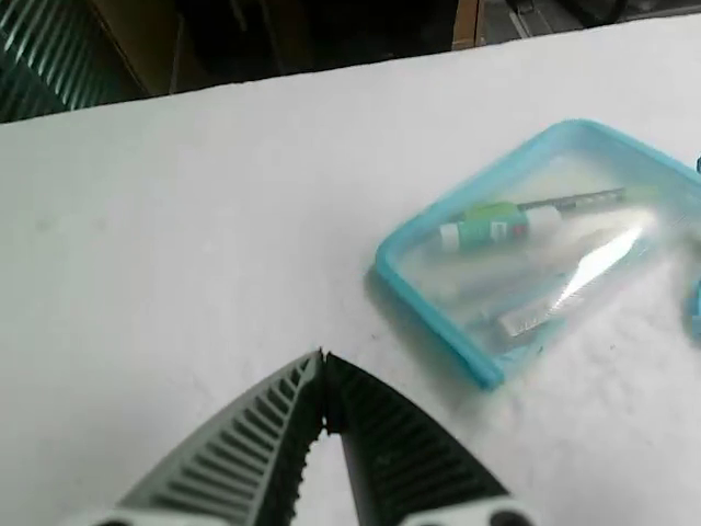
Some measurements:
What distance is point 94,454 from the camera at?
Looks like 12.0 in.
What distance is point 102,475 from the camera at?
Looks like 11.7 in.
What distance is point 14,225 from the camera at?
Looks like 16.5 in.
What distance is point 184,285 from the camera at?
Looks like 14.4 in.
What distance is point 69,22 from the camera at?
Looks like 34.8 in.
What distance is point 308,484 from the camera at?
Looks like 11.0 in.
